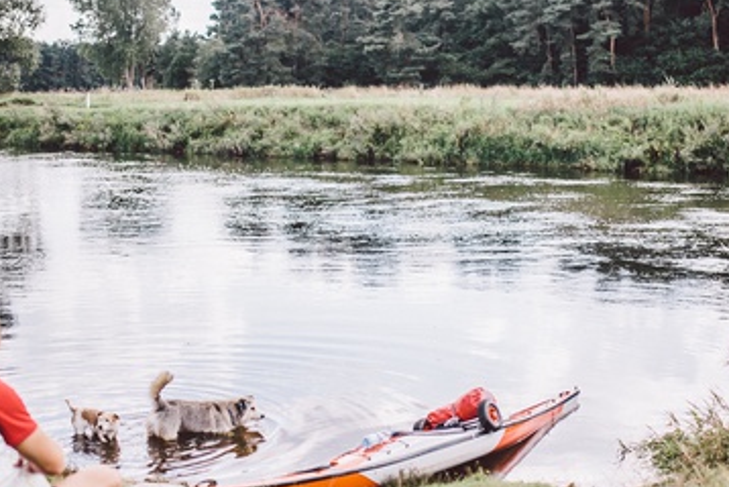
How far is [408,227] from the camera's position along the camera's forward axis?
26.4m

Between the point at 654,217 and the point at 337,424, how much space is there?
18190 mm

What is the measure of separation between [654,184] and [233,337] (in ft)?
76.9

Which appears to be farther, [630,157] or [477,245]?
[630,157]

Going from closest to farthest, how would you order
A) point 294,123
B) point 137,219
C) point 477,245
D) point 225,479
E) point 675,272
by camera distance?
point 225,479 < point 675,272 < point 477,245 < point 137,219 < point 294,123

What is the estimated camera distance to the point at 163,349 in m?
14.8

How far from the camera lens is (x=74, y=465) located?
32.7 feet

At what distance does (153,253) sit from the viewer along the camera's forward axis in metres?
23.0

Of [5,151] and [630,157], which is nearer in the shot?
[630,157]

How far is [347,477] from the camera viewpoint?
8767 millimetres

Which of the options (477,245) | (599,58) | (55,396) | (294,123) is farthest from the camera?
(599,58)

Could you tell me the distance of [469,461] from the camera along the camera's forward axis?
32.3 ft

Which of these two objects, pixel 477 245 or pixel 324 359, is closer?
pixel 324 359

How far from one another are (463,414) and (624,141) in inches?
1251

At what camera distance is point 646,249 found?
2243 cm

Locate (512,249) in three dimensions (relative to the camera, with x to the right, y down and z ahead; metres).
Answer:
(3.66, 0.15, 22.97)

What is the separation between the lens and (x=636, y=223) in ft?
86.0

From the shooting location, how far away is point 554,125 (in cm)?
4224

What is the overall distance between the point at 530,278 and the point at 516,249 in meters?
3.29

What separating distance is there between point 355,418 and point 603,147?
30.6 metres

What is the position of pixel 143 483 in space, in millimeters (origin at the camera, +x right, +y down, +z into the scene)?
(-2125, 2316, 9075)

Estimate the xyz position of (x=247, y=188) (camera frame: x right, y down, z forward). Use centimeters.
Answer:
(-445, -210, 3579)

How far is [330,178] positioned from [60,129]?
1018 inches
